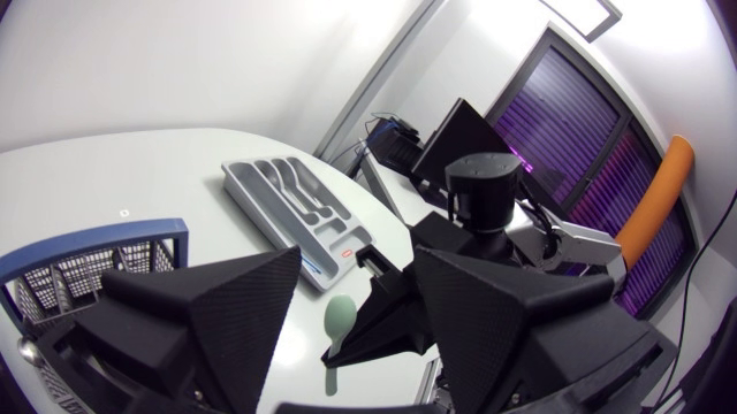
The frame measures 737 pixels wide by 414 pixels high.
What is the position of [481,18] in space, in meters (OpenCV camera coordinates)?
(1.080, -1.470, 1.732)

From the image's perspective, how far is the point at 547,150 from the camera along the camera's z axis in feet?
6.015

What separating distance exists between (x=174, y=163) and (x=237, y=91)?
0.347 meters

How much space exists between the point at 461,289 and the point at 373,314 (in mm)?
137

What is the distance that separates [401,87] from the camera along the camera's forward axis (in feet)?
6.254

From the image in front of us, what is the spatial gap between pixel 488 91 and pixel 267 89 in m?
1.799

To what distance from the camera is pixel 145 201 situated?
0.376 meters

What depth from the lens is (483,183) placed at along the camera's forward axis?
189 mm

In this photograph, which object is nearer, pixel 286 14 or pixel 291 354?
pixel 291 354

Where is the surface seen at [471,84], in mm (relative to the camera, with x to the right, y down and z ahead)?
(949, -862, 1909)

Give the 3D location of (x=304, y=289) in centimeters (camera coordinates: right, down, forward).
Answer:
(-10.3, 19.7, 47.3)

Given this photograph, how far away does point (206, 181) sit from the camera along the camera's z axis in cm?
53.4

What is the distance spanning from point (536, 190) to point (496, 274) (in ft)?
6.084

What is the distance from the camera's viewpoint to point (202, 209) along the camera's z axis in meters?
0.464

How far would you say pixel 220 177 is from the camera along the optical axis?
575 millimetres

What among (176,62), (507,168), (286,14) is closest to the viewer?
(507,168)

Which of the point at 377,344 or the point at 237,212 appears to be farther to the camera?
the point at 237,212

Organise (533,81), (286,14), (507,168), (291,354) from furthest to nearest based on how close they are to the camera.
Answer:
(533,81)
(286,14)
(291,354)
(507,168)

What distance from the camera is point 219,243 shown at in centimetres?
43.2

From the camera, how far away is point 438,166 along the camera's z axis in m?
1.289

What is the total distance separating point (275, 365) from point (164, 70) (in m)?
0.670

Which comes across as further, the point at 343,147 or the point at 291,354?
the point at 343,147

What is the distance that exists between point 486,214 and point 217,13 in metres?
0.691
